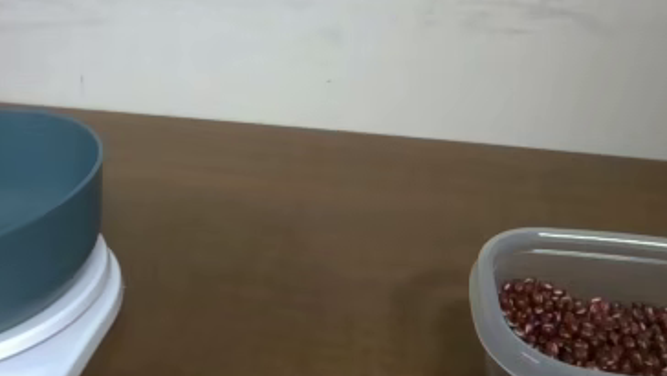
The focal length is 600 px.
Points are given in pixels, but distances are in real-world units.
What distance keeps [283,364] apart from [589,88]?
0.416m

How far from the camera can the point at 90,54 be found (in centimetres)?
61.8

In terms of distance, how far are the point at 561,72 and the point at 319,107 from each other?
0.776 ft

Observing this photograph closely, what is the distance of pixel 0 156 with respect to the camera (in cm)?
36.6

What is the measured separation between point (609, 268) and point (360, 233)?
0.185 metres

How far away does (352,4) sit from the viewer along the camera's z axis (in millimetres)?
567

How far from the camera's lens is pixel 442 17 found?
22.14 inches

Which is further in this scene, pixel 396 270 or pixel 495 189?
pixel 495 189

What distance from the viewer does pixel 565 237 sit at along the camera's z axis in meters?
0.319

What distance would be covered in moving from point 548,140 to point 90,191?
0.462 meters

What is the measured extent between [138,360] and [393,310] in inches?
6.12

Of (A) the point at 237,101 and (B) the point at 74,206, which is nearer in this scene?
(B) the point at 74,206

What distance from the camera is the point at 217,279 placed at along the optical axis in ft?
1.291

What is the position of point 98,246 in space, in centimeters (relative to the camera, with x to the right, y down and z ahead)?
(-13.6, 3.4, 34.2)

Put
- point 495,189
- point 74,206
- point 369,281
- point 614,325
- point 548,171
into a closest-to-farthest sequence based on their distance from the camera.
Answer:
point 74,206
point 614,325
point 369,281
point 495,189
point 548,171

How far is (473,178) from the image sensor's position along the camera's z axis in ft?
1.785

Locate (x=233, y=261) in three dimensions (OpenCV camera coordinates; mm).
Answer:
(-70, 51, 413)

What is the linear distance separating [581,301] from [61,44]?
55.1 cm

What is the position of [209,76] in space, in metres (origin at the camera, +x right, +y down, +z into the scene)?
(-0.126, -0.113, 0.615)

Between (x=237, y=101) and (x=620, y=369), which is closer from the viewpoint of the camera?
(x=620, y=369)

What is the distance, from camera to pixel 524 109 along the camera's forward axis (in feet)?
1.945

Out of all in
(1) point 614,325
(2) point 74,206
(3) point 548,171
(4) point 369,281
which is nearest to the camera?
(2) point 74,206

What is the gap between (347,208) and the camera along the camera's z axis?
486mm
